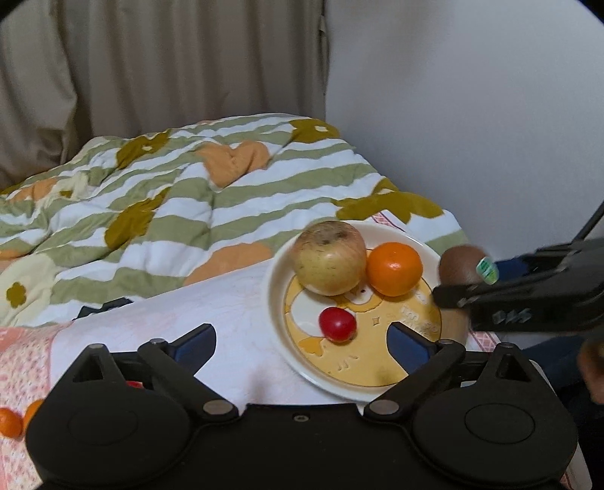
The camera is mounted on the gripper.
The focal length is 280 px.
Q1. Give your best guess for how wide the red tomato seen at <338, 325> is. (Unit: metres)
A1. 0.035 metres

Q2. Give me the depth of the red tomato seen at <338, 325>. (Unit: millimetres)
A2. 237 millimetres

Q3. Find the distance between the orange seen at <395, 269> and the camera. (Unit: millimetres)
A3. 262 millimetres

